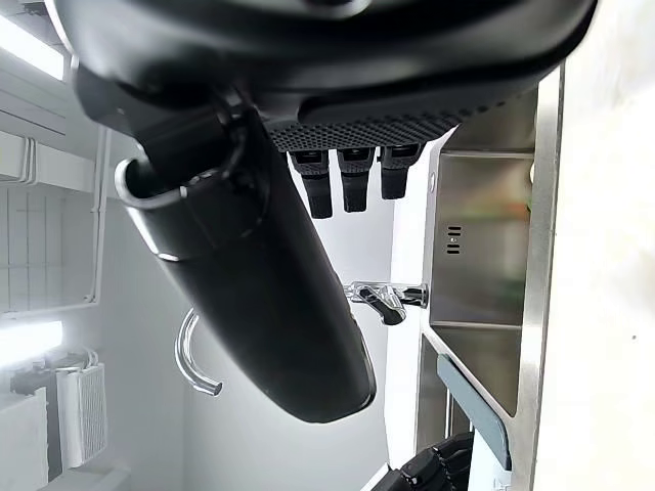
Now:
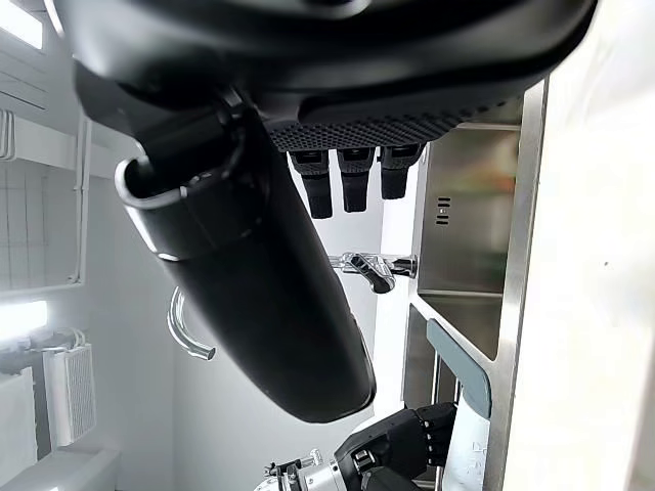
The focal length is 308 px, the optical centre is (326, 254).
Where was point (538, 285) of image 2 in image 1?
[558, 342]
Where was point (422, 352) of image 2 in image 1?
[435, 389]
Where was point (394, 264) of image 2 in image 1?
[404, 293]
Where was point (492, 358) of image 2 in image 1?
[511, 413]
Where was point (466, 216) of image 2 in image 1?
[478, 243]
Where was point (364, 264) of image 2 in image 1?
[372, 294]
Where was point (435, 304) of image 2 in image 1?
[448, 338]
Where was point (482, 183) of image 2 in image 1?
[493, 210]
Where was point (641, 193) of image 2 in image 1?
out of view
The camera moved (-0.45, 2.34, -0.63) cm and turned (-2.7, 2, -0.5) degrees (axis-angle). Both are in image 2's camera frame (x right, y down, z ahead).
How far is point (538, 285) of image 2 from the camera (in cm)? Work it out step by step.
Match in image 1: (558, 342)
Lens distortion: small
Without the rotation = (558, 342) rotated by (2.7, -2, 0.5) degrees = (538, 326)
Disparity in y = 326 - 285 = 41 px
Pixels from centre = 326 - 254 = 72 px
Depth = (focal length * move down - pixels from centre * move ahead) / disparity = (308 * 2.34 - 72 * (-0.63)) / 41 = (720.72 - (-45.36)) / 41 = 766.08 / 41 = 18.7 cm
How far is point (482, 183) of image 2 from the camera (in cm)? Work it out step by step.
Match in image 1: (493, 210)
Lens distortion: small
Without the rotation = (493, 210) rotated by (2.7, -2, 0.5) degrees = (481, 197)
Disparity in y = 197 - 183 = 14 px
Pixels from centre = 197 - 254 = -57 px
Depth = (focal length * move down - pixels from centre * move ahead) / disparity = (308 * 2.34 - (-57) * (-0.63)) / 14 = (720.72 - 35.91) / 14 = 684.81 / 14 = 48.9 cm
